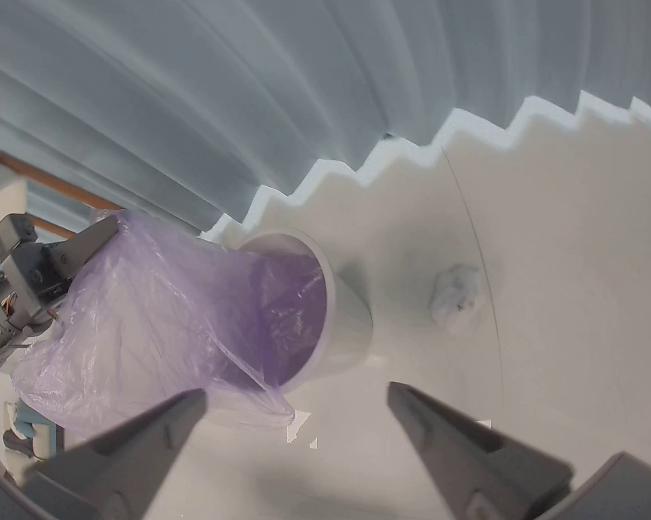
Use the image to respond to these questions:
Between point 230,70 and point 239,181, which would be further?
point 239,181

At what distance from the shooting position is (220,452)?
45.5 cm

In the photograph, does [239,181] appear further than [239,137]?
Yes

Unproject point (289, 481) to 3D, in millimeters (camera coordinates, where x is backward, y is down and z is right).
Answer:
(-355, 455, -62)

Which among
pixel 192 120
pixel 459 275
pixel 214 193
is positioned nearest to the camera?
pixel 459 275

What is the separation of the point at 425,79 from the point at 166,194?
2.421 ft

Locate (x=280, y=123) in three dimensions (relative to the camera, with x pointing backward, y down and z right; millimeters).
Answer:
(-501, -322, -98)

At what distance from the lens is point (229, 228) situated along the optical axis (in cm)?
75.9

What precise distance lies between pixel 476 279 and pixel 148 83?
0.729 meters

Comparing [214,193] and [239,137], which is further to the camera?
[214,193]

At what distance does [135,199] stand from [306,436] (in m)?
0.806

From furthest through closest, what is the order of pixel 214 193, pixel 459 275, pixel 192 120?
pixel 214 193 > pixel 192 120 > pixel 459 275

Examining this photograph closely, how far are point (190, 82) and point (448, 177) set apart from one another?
1.780 feet

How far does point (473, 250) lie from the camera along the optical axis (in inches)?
15.23

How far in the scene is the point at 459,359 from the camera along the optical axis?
329mm

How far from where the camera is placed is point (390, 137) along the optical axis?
1.868 ft

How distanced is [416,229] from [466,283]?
16.7 centimetres

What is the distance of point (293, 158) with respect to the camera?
0.573 m

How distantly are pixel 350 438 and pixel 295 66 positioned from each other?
659 millimetres

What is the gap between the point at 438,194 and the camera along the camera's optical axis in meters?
0.458

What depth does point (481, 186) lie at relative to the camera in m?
0.415

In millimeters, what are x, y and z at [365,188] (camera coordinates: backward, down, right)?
(-556, -172, 97)

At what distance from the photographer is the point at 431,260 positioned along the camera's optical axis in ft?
1.389
